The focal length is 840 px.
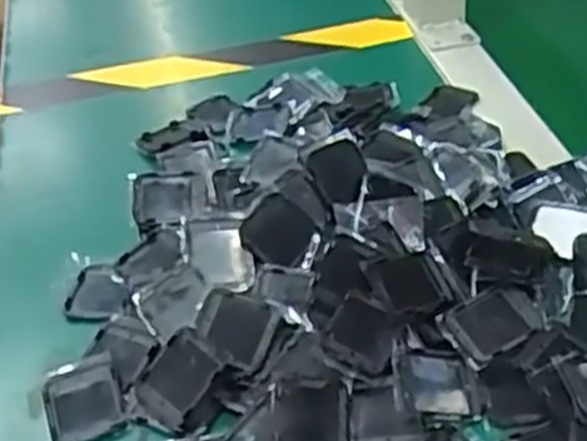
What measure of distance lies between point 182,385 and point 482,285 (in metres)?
0.148

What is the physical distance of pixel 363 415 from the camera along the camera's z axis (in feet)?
1.198

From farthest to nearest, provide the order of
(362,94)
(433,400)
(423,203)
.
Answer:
(362,94) → (423,203) → (433,400)

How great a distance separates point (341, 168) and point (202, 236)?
0.081 m

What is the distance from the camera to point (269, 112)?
562 millimetres

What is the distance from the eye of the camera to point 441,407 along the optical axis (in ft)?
1.191

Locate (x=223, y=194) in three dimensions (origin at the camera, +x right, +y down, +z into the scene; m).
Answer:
(-0.038, -0.014, 0.477)

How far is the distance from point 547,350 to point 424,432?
7.2 cm

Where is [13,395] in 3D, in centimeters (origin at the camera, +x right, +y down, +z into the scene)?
(-12.8, 8.1, 40.4)

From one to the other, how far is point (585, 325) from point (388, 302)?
0.317 ft

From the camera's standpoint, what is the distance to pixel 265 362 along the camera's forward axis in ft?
1.241

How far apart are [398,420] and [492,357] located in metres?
0.055

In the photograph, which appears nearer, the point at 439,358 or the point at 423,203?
the point at 439,358

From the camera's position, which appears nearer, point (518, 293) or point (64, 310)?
point (518, 293)

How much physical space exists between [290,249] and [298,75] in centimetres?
18.6

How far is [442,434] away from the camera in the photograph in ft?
1.167

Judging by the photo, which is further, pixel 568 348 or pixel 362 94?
pixel 362 94

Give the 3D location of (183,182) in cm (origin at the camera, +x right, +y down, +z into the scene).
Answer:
(-6.2, -2.2, 49.7)

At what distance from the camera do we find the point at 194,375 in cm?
39.4

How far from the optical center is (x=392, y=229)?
425mm

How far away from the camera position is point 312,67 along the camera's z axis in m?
0.601

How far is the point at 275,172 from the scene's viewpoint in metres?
0.465

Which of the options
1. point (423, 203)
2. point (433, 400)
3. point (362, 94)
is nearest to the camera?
point (433, 400)
